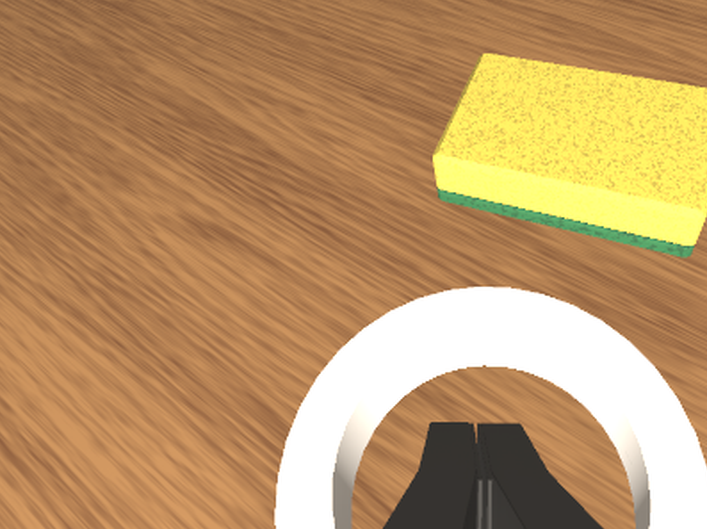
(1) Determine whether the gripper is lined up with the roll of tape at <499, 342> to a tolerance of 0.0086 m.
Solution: no
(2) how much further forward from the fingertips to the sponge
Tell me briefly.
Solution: Something like 0.067 m.
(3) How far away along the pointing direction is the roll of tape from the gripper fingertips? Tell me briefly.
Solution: 0.037 m or so.
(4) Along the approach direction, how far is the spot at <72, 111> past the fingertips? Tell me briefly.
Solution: Something like 0.143 m.
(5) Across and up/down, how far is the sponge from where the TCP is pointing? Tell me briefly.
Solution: Just 0.040 m right and 0.074 m up.
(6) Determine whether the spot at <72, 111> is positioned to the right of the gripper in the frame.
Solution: no
